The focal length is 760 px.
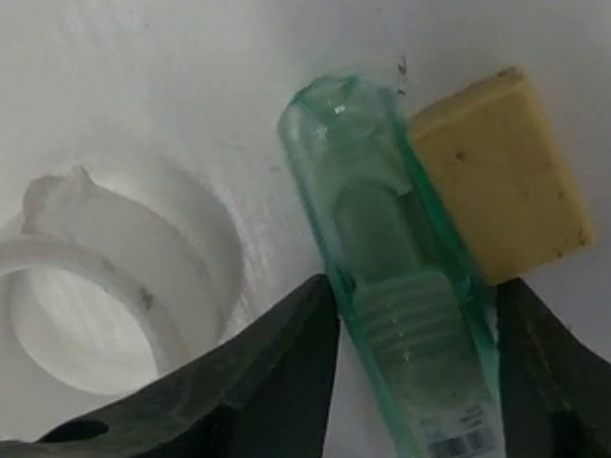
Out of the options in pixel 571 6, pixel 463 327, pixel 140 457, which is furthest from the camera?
pixel 463 327

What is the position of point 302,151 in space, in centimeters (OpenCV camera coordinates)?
(0.0, -1.4, 13.4)

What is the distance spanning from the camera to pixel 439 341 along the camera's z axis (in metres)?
0.14

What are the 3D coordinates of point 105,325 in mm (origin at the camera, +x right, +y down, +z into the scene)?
(-39, 19, 162)

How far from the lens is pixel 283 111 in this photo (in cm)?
13.6

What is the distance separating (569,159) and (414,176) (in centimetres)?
2.9

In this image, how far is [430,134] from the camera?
0.400 ft

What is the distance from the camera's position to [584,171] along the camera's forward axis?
0.13 metres

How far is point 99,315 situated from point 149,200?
29 mm

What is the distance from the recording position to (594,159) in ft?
0.43

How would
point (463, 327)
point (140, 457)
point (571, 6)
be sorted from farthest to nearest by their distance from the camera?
point (463, 327) → point (571, 6) → point (140, 457)

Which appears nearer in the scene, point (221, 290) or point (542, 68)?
point (542, 68)

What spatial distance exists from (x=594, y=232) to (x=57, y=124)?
10.0cm

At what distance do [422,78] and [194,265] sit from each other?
0.06 meters

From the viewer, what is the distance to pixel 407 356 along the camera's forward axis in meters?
0.14

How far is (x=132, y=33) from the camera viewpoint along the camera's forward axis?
0.13 metres

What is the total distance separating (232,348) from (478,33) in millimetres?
65

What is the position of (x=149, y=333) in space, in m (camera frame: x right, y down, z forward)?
(-0.026, 0.018, 0.138)

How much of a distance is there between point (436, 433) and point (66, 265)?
0.07m

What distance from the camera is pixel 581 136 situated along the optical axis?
0.424 ft

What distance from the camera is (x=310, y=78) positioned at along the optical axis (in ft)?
0.43

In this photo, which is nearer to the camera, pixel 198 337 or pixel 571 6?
pixel 571 6

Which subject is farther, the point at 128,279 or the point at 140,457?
the point at 128,279
